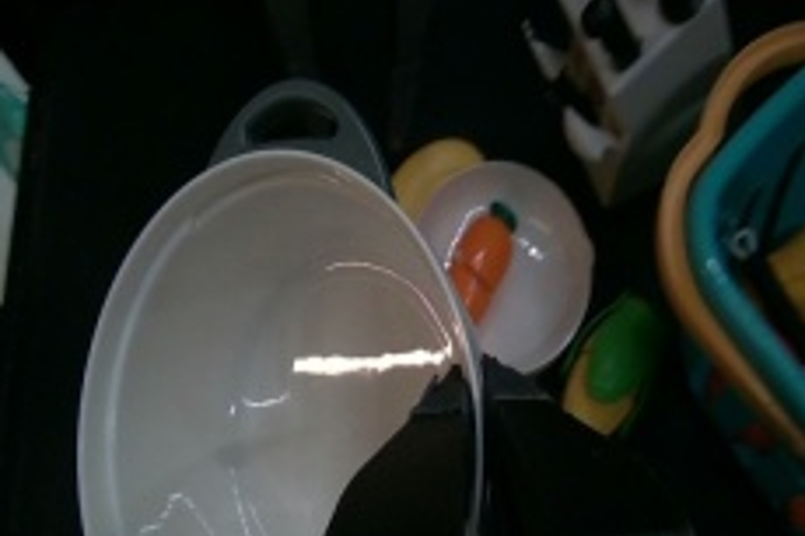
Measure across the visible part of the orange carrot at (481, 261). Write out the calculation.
True size: about 3.3 cm
Endpoints: (457, 249), (504, 272)
Apparent size = sqrt((504 - 457)^2 + (272 - 249)^2) = 52 px
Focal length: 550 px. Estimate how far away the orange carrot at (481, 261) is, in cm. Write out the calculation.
Distance = focal length * true size / apparent size = 550 * 3.3 / 52 = 34.9 cm
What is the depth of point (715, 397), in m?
0.30
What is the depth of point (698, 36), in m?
0.29
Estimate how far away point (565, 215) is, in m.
0.37
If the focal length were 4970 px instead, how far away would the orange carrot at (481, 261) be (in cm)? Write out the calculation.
Distance = focal length * true size / apparent size = 4970 * 3.3 / 52 = 315.4 cm
